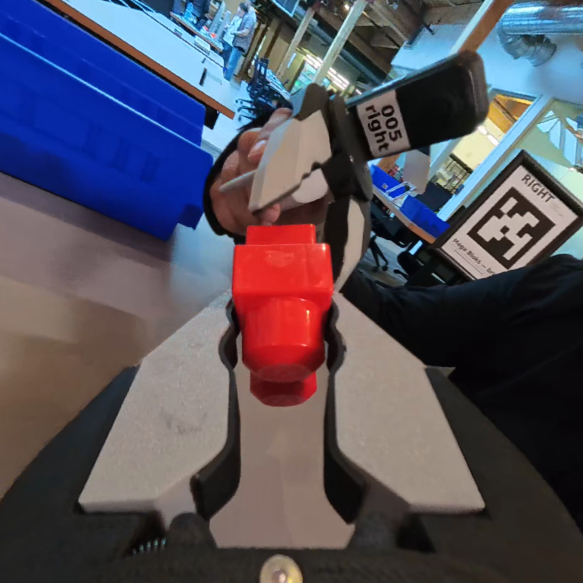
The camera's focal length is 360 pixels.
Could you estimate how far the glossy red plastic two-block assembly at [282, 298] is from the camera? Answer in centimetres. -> Approximately 11 centimetres.
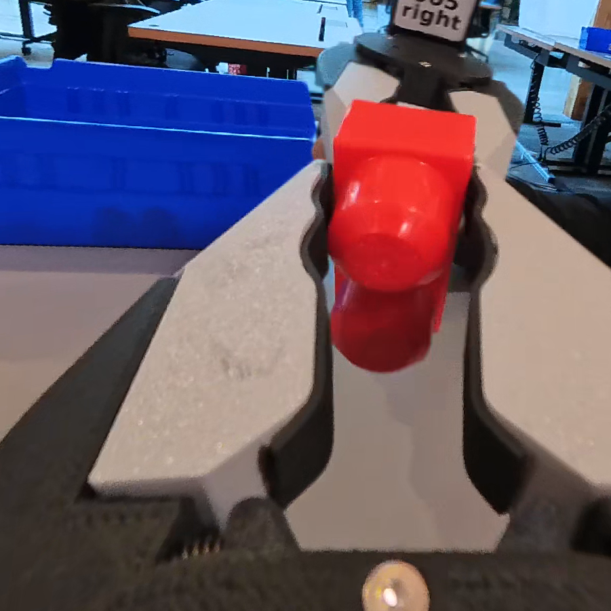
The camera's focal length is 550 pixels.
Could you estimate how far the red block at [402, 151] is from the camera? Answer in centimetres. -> Approximately 11 centimetres.
